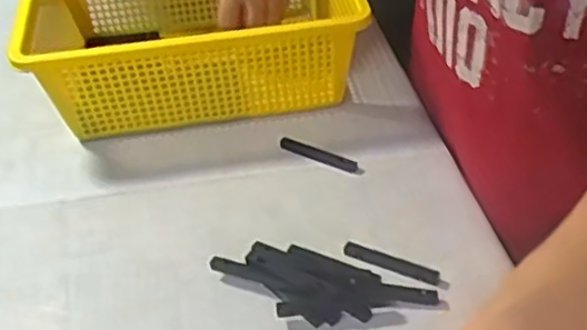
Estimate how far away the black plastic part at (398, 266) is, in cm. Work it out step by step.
Endpoints: (343, 247), (441, 280)
Physical size ≈ 7.7 cm
Size in pixels = sqrt((441 - 343)^2 + (280 - 247)^2) = 103 px
Focal length ≈ 730 px
Depth = focal length * physical size / size in pixels = 730 * 7.7 / 103 = 54.6 cm
